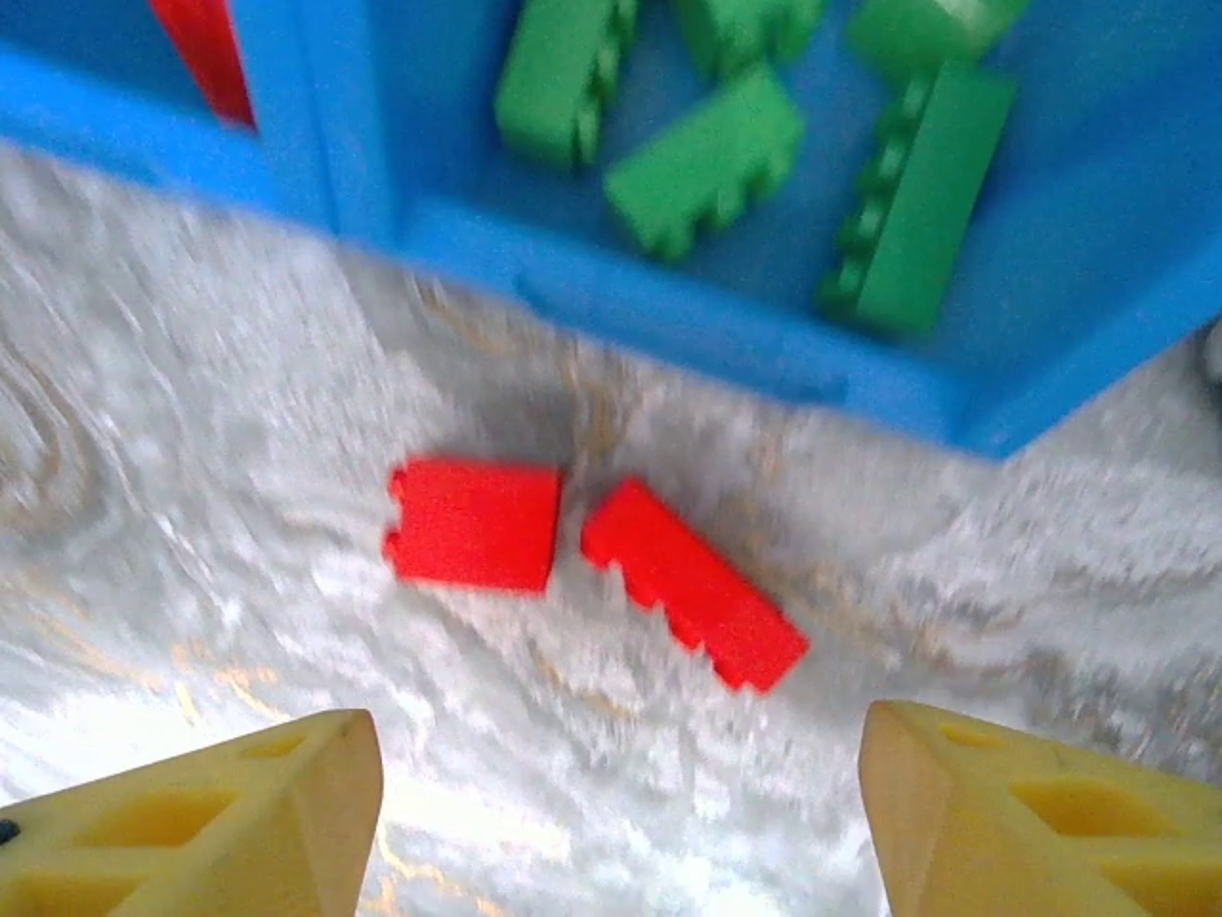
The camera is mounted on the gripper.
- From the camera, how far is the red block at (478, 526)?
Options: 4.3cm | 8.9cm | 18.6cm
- 18.6cm
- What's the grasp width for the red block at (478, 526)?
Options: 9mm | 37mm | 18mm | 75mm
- 37mm
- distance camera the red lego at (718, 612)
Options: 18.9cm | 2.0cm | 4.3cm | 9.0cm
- 18.9cm
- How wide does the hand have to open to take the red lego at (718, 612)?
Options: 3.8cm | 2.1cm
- 2.1cm
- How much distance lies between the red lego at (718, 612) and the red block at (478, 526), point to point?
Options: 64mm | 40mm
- 64mm
